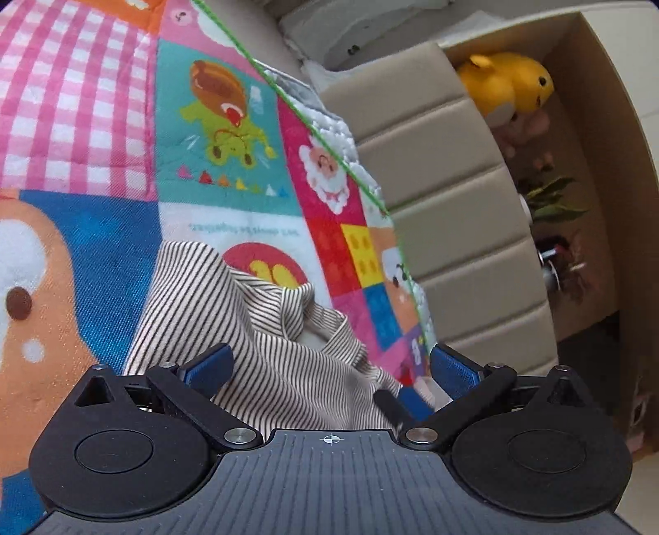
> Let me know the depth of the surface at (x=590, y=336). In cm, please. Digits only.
94.4
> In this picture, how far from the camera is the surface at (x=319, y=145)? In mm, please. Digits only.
439
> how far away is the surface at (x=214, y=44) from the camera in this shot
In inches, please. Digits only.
10.7
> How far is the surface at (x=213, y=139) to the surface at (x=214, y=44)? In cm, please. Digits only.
15.1
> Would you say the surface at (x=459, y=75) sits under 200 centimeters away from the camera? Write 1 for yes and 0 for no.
1
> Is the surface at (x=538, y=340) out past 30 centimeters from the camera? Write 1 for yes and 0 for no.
1
